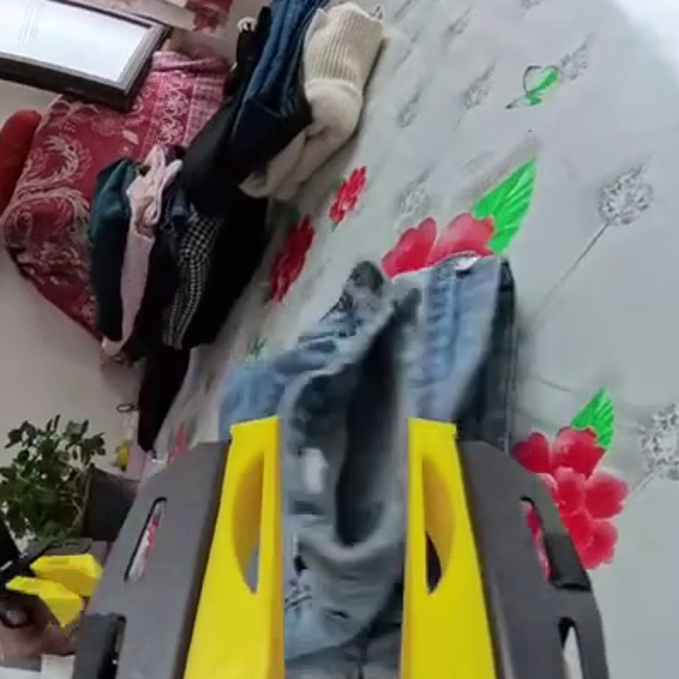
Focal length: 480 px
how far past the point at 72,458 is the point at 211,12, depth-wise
28.4 cm
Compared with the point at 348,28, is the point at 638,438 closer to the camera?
yes
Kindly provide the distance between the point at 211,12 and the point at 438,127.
142.4 cm
